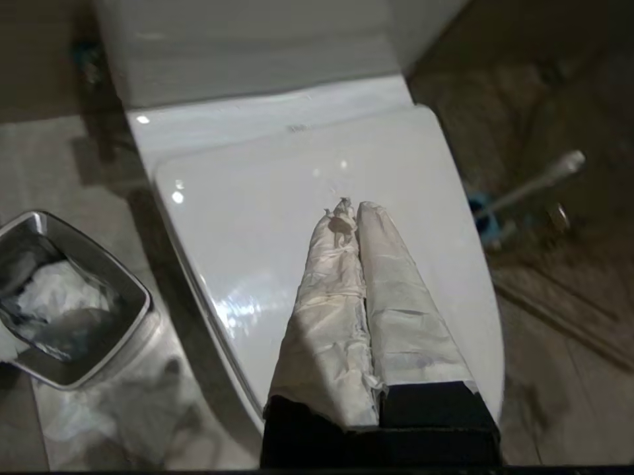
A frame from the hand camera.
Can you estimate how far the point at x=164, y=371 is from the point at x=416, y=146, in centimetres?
64.6 centimetres
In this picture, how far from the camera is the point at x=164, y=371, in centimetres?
85.3 centimetres
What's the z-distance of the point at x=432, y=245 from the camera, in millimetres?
572 millimetres
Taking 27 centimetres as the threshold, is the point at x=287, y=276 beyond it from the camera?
Yes
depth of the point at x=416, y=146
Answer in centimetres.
59.6 centimetres
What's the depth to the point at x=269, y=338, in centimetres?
49.6 centimetres
